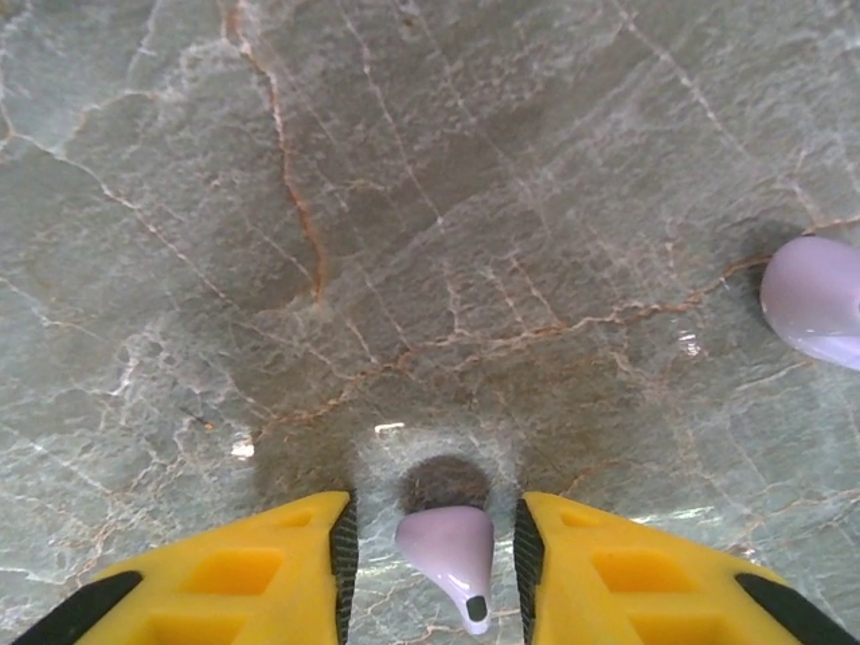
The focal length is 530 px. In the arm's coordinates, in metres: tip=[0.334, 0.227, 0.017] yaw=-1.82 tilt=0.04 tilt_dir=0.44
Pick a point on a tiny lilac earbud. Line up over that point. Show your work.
Tiny lilac earbud: pixel (446, 543)
Where the gripper would land: (437, 515)
Gap right in the picture ≈ 0.002 m
Gap up in the picture ≈ 0.001 m
Picture right, in the arm's axes = (cos(yaw), sin(yaw)) = (cos(-1.82), sin(-1.82)) = (-0.247, -0.969)
Picture up, in the arm's axes = (-sin(yaw), cos(yaw)) = (0.969, -0.247)
Move = gap right × picture right + gap up × picture up = 0.002 × (-0.247, -0.969) + 0.001 × (0.969, -0.247) = (0.000, -0.002) m
New position = tip + move = (0.334, 0.227) + (0.000, -0.002) = (0.334, 0.225) m
Length of the move = √(0.000² + (-0.002)²) = 0.002 m
Already lined up (within 0.02 m)? 0.002 < 0.02, so yes
